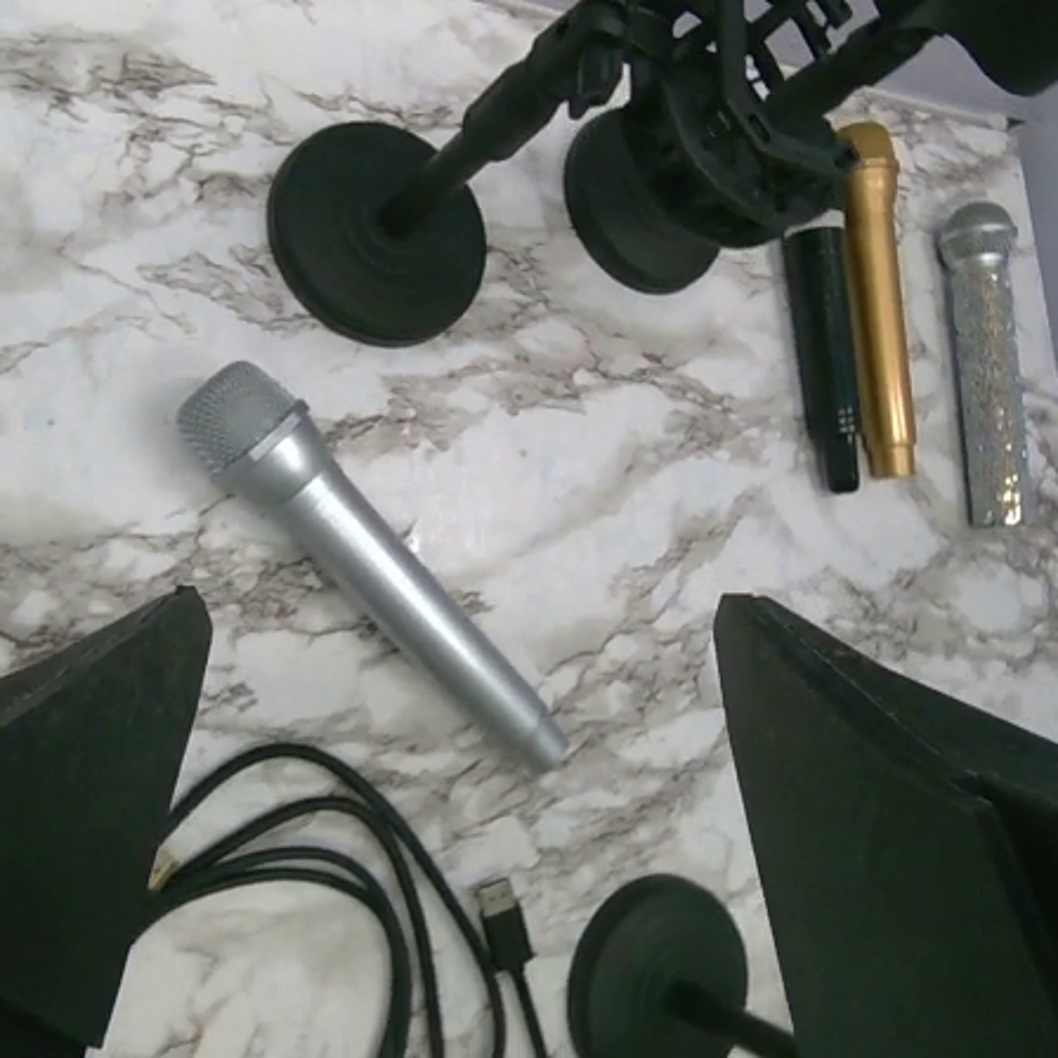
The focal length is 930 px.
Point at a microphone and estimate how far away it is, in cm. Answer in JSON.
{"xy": [256, 438], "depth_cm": 36.3}
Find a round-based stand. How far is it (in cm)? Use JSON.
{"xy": [388, 289], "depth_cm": 43.5}
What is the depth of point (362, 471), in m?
0.433
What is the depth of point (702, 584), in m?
0.530
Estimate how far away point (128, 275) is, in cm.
39.1
